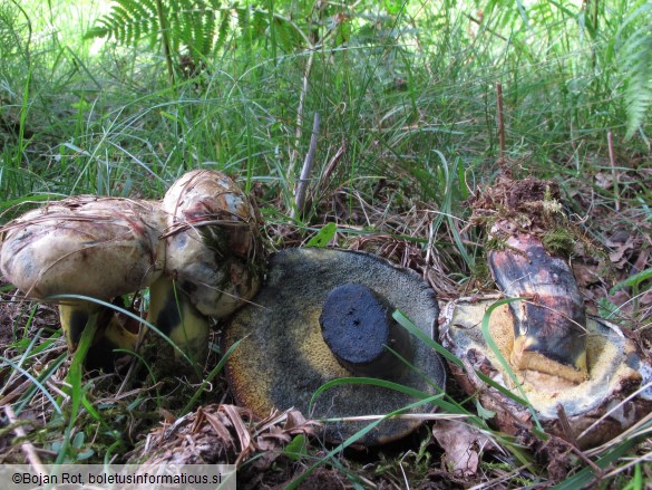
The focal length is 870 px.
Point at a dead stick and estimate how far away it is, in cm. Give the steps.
Location: (307, 167)
Endpoints: (293, 217), (318, 113)
Span in pixels = √((318 - 293)² + (217 - 113)²) = 107 px
Physical span ≈ 7.2 cm
Distance = focal length × physical span / span in pixels = 870 × 7.2 / 107 = 58.5 cm
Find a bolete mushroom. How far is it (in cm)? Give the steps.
Location: (544, 330)
Endpoints: (488, 192), (591, 444)
Span in pixels = √((591 - 488)² + (444 - 192)²) = 272 px
Physical span ≈ 13.2 cm
Distance = focal length × physical span / span in pixels = 870 × 13.2 / 272 = 42.2 cm
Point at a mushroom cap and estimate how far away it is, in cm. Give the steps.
Location: (304, 351)
Endpoints: (226, 328), (443, 364)
Span in pixels = √((443 - 226)² + (364 - 328)²) = 220 px
Physical span ≈ 11.5 cm
Distance = focal length × physical span / span in pixels = 870 × 11.5 / 220 = 45.5 cm
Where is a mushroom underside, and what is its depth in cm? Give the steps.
Location: (547, 390)
Endpoints: (443, 338), (648, 410)
Span in pixels = √((648 - 443)² + (410 - 338)²) = 217 px
Physical span ≈ 10.2 cm
Distance = focal length × physical span / span in pixels = 870 × 10.2 / 217 = 40.9 cm
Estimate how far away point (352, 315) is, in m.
0.430
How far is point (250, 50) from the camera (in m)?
0.679
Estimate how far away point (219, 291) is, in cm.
43.6
